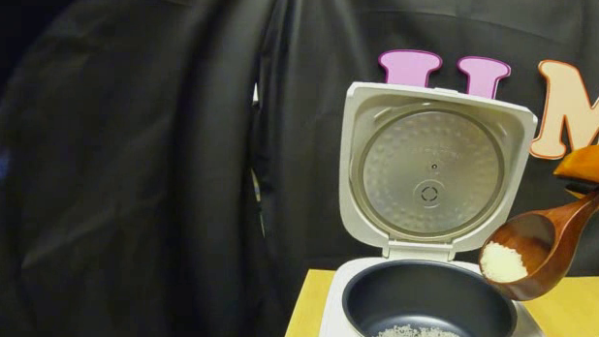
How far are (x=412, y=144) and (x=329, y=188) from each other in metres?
0.38

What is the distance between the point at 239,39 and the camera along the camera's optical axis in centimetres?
62.0

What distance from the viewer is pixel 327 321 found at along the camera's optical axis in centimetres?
25.4

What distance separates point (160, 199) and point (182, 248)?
13.6 centimetres

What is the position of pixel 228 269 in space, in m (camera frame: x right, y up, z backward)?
(-0.174, -0.240, -0.659)

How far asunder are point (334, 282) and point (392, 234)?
113 millimetres

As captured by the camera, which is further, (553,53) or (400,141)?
(553,53)

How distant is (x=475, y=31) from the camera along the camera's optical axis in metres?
0.59

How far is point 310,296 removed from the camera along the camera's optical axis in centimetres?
52.7

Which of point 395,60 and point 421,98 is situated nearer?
point 421,98

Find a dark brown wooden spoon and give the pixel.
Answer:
[536,250]

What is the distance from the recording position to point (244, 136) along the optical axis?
2.214 ft

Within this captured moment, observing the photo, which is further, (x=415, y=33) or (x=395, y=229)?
(x=415, y=33)

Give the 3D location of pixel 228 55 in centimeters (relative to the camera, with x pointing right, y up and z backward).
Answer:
(-17.3, 27.3, -61.4)

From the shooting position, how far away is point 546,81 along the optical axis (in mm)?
534

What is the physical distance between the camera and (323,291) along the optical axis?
0.55m

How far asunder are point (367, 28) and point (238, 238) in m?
0.63

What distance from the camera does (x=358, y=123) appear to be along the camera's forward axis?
341 mm
